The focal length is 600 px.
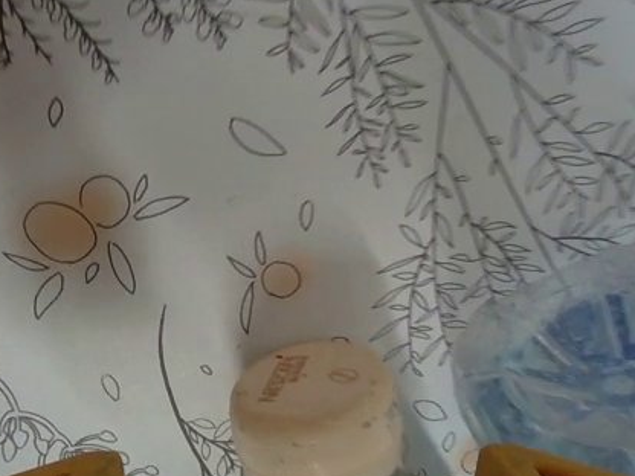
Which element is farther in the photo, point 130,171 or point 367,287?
point 367,287

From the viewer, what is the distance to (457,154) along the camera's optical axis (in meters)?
0.12

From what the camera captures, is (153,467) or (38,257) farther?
(153,467)

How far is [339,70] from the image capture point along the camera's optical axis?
0.11m

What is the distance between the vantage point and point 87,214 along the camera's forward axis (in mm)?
106

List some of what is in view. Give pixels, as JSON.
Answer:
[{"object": "clear bottle", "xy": [623, 368]}]

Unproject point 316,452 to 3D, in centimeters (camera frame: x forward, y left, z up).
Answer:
(10.1, 0.0, -3.6)

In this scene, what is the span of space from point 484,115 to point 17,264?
0.09 metres

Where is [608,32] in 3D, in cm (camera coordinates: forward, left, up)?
(11.8, -5.5, 3.9)

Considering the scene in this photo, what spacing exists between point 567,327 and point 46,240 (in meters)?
0.12

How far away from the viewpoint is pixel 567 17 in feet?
0.37

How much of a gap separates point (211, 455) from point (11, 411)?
44mm

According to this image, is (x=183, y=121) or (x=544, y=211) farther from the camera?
(x=544, y=211)

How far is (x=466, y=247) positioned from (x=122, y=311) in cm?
7.2

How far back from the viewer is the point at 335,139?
112 millimetres

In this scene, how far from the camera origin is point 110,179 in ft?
0.34

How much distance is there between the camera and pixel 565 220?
13.3 centimetres

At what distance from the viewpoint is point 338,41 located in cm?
10.5
